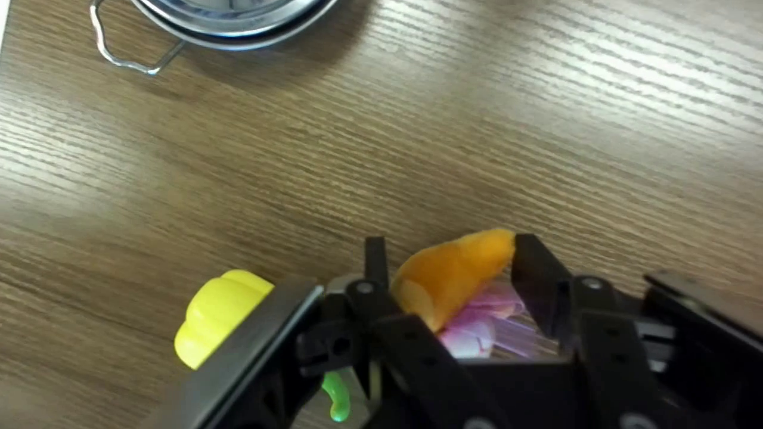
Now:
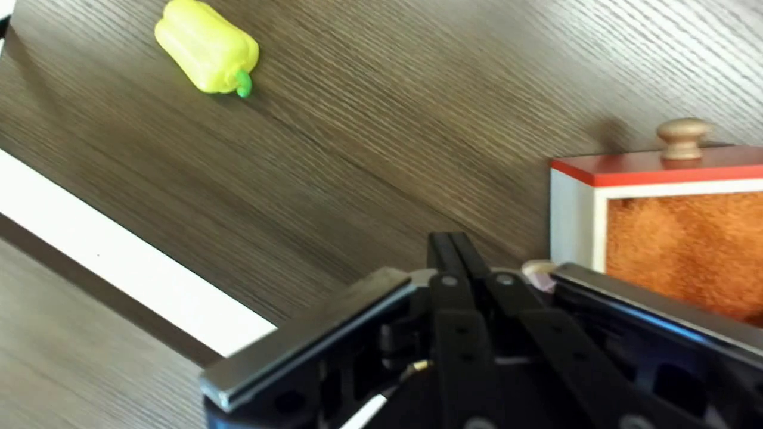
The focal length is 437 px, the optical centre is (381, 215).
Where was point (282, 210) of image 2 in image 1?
out of view
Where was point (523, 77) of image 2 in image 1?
[737, 272]
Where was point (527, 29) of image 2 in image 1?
[728, 204]
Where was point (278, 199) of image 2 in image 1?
out of view
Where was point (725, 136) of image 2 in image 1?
out of view
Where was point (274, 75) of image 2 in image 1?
hidden
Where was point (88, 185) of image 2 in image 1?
out of view
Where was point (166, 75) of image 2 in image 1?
[180, 370]
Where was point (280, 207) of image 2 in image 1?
out of view
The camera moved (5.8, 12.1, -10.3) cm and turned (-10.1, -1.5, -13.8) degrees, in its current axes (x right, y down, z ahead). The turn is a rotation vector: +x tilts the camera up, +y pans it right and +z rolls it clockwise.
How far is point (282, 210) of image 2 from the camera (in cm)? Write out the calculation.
In image 1: out of view, so can't triangulate
Depth ≈ 35.0 cm
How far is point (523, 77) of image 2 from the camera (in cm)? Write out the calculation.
In image 1: (737, 272)
Lens distortion: small
Corrected for the turn = (737, 272) rotated by (10.1, 1.5, 13.8) degrees = (733, 280)
Disparity in x = 733 - 523 = 210 px
Pixels from centre = 733 - 381 = 352 px
Depth = (focal length * move right - pixels from centre * move ahead) / disparity = (437 * 5.8 - 352 * (-10.3)) / 210 = (2534.6 - (-3625.6)) / 210 = 6160.2 / 210 = 29.3 cm
